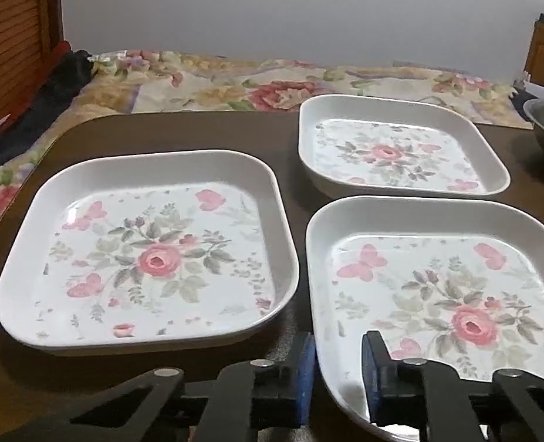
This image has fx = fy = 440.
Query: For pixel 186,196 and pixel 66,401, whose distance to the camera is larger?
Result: pixel 186,196
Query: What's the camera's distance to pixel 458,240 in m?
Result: 0.23
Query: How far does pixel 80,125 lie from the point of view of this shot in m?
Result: 0.38
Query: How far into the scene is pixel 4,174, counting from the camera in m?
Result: 0.68
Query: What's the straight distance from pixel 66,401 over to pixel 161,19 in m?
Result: 2.11
